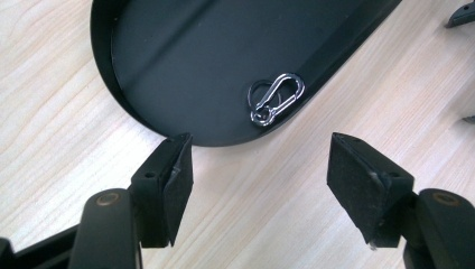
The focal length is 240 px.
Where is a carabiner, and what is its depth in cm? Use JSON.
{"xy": [264, 113], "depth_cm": 18.7}
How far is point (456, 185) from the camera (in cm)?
20.8
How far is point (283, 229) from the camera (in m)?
0.187
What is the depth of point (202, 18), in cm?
19.0
